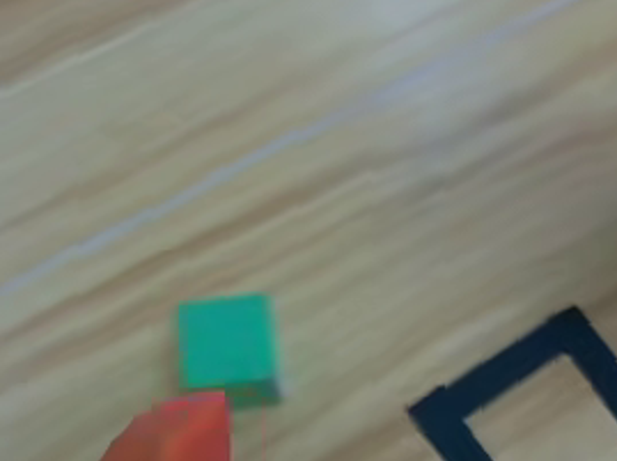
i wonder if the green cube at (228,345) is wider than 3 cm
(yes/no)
Yes

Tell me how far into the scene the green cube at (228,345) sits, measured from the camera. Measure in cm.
38.7 cm

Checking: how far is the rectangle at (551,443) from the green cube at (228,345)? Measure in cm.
15.6 cm

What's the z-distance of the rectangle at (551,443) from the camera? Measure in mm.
429 mm

